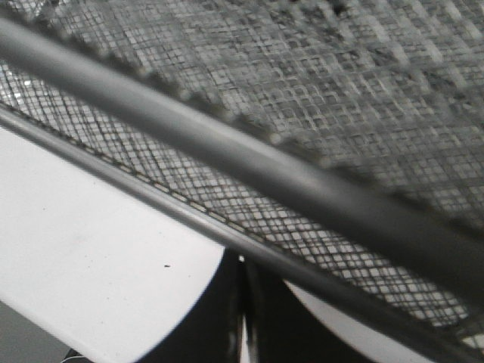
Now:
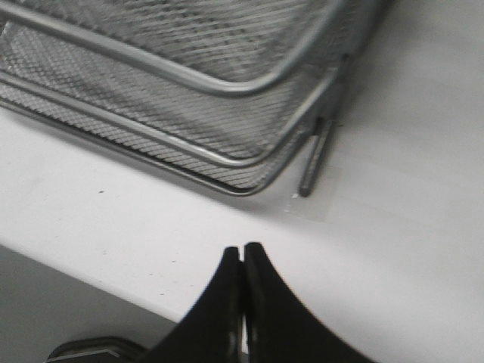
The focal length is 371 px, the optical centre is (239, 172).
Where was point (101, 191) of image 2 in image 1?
[167, 266]
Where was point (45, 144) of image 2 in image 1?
[94, 188]
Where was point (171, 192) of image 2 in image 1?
hidden
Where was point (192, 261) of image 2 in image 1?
out of view
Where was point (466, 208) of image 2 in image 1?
out of view
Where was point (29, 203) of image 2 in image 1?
[68, 271]
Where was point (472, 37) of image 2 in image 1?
out of view
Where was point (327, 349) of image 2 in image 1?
on the gripper
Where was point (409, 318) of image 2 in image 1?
out of view
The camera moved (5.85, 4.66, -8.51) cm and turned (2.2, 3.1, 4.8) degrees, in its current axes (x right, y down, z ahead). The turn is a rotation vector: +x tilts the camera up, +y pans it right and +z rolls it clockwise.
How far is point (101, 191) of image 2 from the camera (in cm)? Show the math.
In image 1: (167, 266)
Lens distortion: small
Corrected for the turn = (167, 266) rotated by (-2.2, -3.1, -4.8) degrees = (154, 289)
Parallax in y = 289 - 191 = 98 px
Pixels from centre = 289 - 172 = 117 px
Depth = (focal length * move down - pixels from centre * move ahead) / parallax = (371 * 4.66 - 117 * (-8.51)) / 98 = (1728.86 - (-995.67)) / 98 = 2724.53 / 98 = 27.8 cm
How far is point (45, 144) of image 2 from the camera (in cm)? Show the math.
In image 1: (94, 188)
Lens distortion: small
Corrected for the turn = (94, 188) rotated by (-2.2, -3.1, -4.8) degrees = (72, 216)
Parallax in y = 216 - 144 = 72 px
Pixels from centre = 216 - 172 = 44 px
Depth = (focal length * move down - pixels from centre * move ahead) / parallax = (371 * 4.66 - 44 * (-8.51)) / 72 = (1728.86 - (-374.44)) / 72 = 2103.3 / 72 = 29.2 cm
